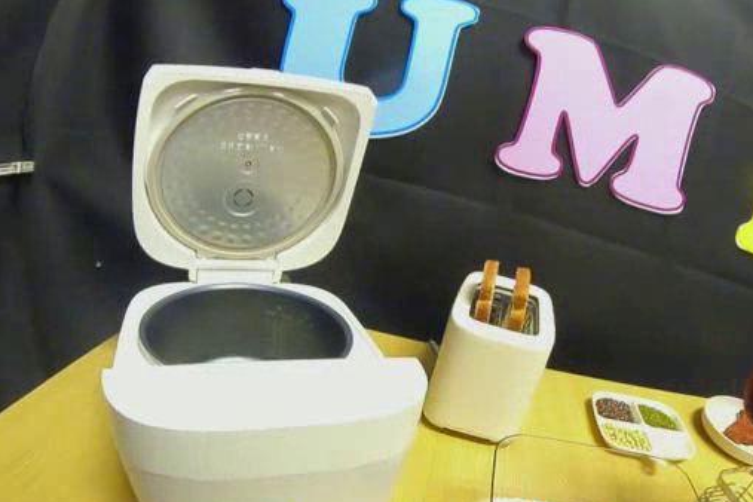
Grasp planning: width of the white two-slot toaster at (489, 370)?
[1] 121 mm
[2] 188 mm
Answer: [1] 121 mm
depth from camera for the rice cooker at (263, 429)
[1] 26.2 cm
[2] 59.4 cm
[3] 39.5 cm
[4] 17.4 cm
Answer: [1] 26.2 cm
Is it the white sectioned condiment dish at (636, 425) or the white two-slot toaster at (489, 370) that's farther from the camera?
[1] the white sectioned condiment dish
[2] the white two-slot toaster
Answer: [1] the white sectioned condiment dish
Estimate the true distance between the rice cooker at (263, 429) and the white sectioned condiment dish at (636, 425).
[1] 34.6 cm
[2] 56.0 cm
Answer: [2] 56.0 cm
